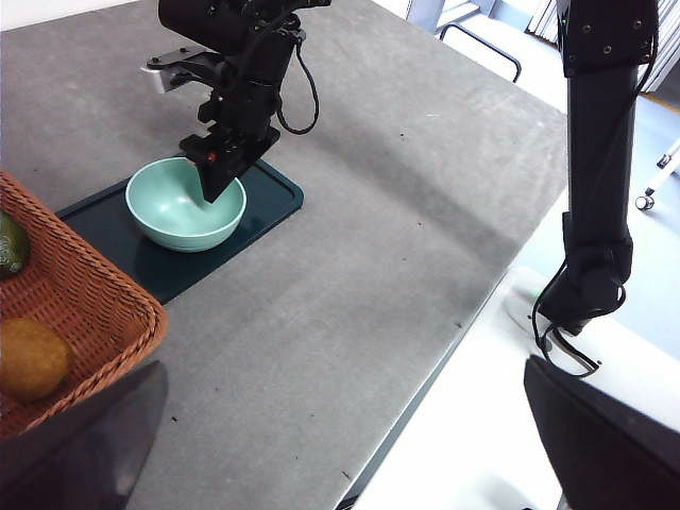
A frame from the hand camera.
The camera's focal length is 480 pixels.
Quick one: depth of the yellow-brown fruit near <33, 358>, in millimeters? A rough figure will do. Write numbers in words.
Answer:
three hundred seventy-eight millimetres
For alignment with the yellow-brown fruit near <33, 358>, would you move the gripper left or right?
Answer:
left
